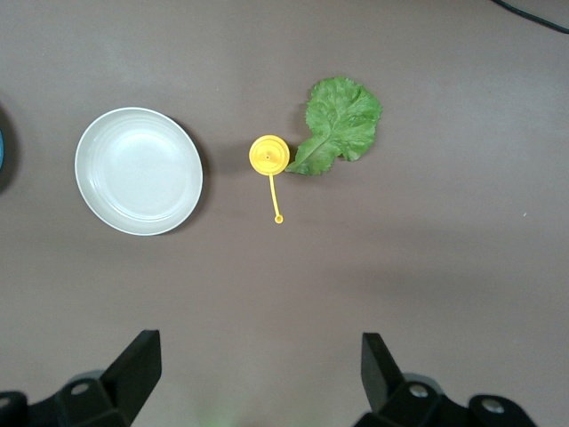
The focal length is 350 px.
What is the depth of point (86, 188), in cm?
53.9
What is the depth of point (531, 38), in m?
0.501
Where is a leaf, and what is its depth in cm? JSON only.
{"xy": [342, 111], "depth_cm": 51.9}
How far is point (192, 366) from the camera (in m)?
0.632
